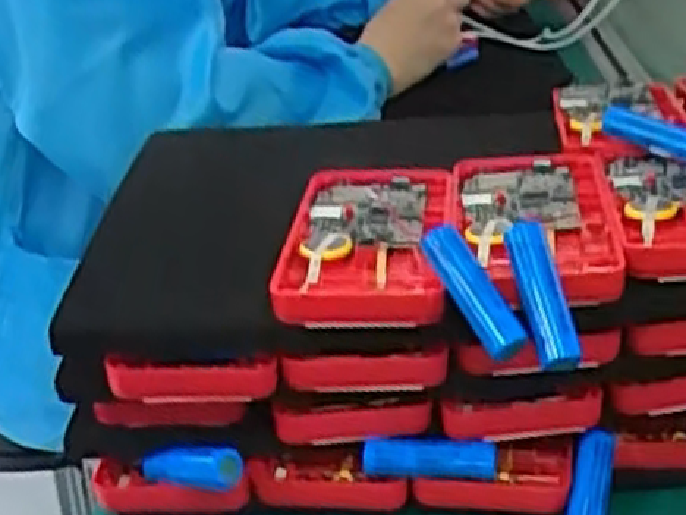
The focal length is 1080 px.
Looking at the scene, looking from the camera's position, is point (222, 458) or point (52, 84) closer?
point (222, 458)

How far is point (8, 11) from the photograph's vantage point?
0.722m

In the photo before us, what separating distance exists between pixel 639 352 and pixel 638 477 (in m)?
0.067

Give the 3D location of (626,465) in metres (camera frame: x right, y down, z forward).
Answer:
(0.115, 0.084, 0.438)

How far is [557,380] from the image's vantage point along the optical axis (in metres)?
0.410

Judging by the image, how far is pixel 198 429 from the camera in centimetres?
41.9

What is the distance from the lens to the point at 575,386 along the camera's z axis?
412mm

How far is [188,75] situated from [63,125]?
92 mm

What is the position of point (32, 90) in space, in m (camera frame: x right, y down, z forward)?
(-0.211, -0.114, 0.742)

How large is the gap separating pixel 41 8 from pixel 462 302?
0.449 m

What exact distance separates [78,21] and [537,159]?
36.1cm

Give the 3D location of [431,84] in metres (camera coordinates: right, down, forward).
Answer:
(0.077, -0.150, 0.935)

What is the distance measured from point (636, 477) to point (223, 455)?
168mm

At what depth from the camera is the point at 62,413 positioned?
3.005 ft

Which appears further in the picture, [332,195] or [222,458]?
[332,195]

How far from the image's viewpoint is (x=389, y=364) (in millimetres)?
393

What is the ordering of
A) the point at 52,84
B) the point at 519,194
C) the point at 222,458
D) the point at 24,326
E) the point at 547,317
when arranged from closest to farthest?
the point at 547,317
the point at 222,458
the point at 519,194
the point at 52,84
the point at 24,326

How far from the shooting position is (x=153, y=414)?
424 mm

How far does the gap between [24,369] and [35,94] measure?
26.4cm

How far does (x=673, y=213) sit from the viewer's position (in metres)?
0.417

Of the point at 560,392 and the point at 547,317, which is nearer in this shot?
the point at 547,317

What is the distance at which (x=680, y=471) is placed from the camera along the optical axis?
433mm

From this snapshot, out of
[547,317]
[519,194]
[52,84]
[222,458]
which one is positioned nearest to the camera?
[547,317]
